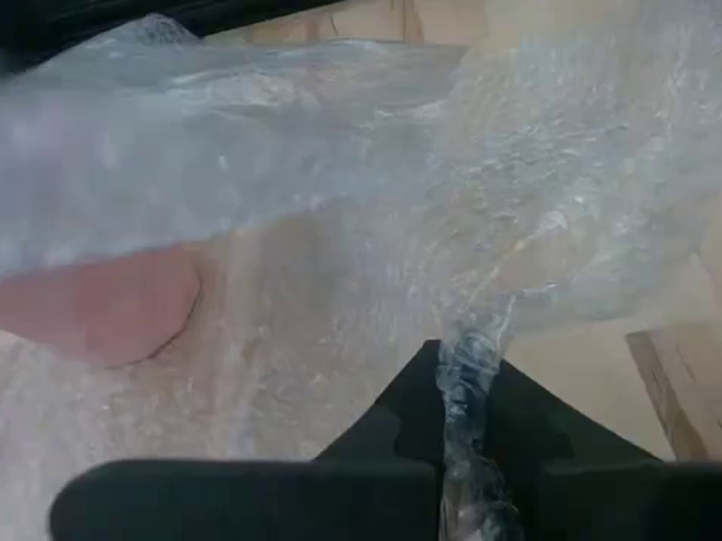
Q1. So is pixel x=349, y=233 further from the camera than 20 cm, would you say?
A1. Yes.

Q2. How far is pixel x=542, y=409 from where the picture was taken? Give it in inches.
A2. 2.7 in.

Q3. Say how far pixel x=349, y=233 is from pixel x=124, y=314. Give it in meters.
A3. 0.110 m.

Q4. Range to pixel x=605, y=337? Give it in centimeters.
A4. 19.4 cm.

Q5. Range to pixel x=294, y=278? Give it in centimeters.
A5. 25.0 cm.

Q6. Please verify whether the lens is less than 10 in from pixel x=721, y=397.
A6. Yes.

